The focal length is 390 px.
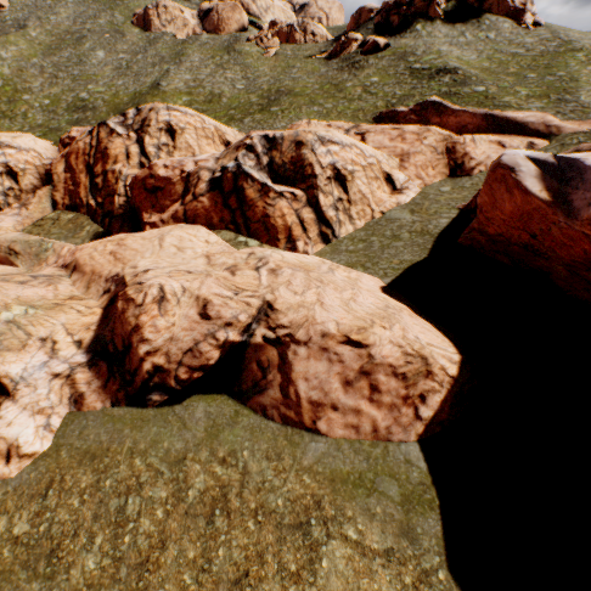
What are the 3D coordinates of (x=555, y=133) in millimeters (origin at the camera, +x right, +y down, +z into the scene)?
(20123, -12629, 30709)

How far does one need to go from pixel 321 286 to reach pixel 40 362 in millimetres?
12232

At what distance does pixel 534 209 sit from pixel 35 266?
28.5 meters

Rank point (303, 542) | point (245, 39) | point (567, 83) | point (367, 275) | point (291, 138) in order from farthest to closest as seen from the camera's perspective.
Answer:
point (245, 39)
point (567, 83)
point (291, 138)
point (367, 275)
point (303, 542)

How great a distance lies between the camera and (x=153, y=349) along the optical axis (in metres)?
15.1

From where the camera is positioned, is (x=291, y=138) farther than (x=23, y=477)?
Yes

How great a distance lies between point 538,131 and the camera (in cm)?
3119

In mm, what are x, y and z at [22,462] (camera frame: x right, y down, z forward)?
(-10008, 6116, 14023)

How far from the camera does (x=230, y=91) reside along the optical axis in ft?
189

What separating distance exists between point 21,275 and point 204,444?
16135 millimetres

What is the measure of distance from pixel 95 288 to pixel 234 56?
63.1m

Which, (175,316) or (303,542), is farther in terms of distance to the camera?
(175,316)

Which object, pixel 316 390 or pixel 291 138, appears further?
pixel 291 138

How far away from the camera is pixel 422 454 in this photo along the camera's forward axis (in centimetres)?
1290

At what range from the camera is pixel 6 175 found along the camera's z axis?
34.8 m

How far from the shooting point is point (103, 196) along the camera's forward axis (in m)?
30.8

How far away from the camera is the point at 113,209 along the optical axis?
29563 millimetres

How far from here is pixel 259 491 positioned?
497 inches

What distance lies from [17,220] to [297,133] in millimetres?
24079

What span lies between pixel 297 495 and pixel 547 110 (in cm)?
3991

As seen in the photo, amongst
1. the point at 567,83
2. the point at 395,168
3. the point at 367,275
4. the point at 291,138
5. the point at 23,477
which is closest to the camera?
the point at 23,477

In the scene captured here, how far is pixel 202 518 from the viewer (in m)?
12.1

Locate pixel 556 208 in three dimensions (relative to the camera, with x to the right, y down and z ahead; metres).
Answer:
(9.97, -3.34, 15.20)
